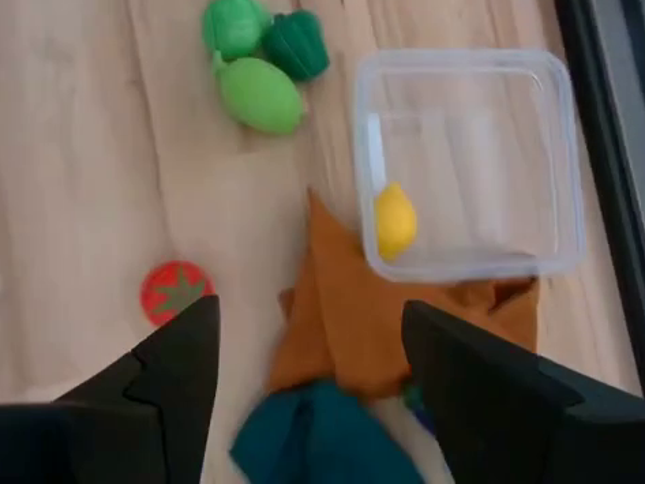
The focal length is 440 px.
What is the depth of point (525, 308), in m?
0.35
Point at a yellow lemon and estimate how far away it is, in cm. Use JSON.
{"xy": [393, 206], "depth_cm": 34.3}
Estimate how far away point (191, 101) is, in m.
0.38
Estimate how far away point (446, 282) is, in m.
0.33
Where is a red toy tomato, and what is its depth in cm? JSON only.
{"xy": [177, 284], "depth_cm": 31.8}
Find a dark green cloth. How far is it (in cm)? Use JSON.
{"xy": [314, 441], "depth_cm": 32.4}
